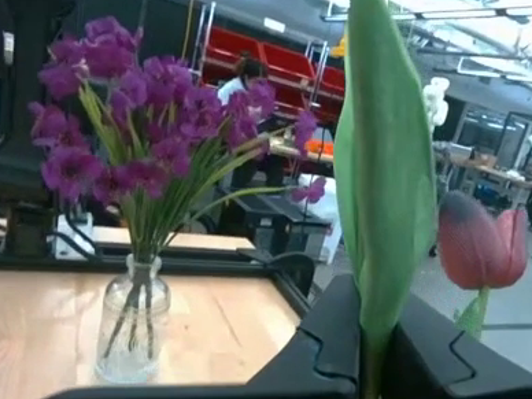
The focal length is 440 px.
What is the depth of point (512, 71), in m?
5.198
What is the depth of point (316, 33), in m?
4.634
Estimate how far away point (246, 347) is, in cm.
56.3
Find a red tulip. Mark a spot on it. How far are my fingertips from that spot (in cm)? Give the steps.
Where the fingertips would meet: at (367, 292), depth ≈ 10.9 cm
Red tulip: at (484, 243), depth ≈ 20.3 cm
Ahead = object depth - fingertip depth = 20.3 - 10.9 = 9.4 cm
Right of the fingertips ≈ 6.3 cm
Down from the fingertips ≈ -0.6 cm
Total distance = sqrt(ahead^2 + right^2 + down^2) = sqrt(9.4^2 + 6.3^2 + (-0.6)^2) = 11.3 cm
